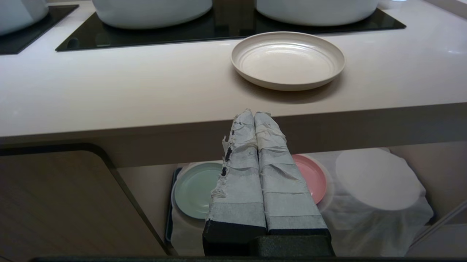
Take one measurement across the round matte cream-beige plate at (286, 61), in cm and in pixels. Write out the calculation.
Physical span ~ 19.5 cm
Edges: (231, 61), (345, 61)
Span in pixels = 345 - 231 = 114 px
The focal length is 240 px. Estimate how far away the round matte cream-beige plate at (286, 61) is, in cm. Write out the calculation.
Depth = focal length * physical span / span in pixels = 240 * 19.5 / 114 = 41.1 cm
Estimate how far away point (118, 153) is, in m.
0.378
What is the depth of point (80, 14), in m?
0.689
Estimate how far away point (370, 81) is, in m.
0.396
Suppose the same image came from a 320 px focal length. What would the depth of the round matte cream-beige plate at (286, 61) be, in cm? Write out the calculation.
Depth = focal length * physical span / span in pixels = 320 * 19.5 / 114 = 54.7 cm
